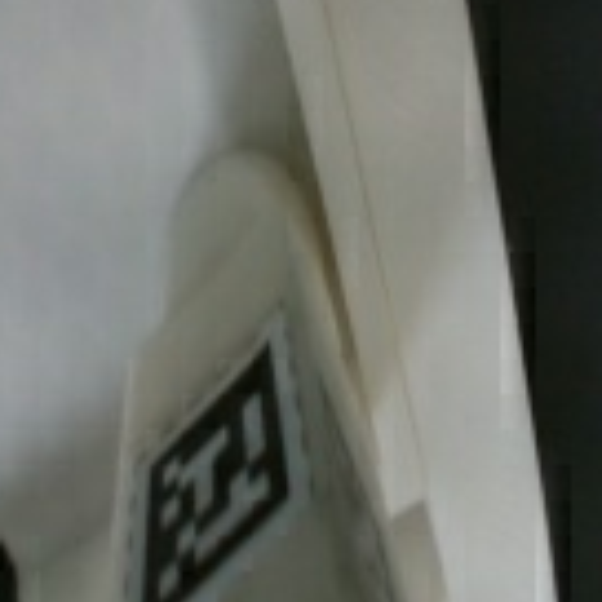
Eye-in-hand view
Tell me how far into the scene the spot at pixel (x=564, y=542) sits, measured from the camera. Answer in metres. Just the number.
0.179

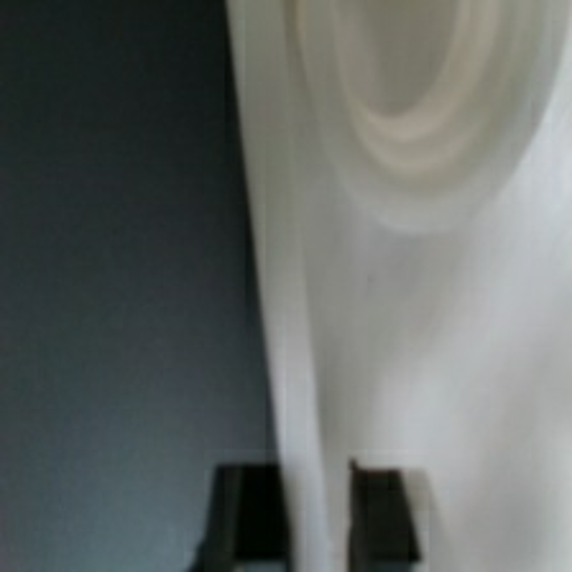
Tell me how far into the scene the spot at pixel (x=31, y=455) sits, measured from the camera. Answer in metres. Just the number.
0.102

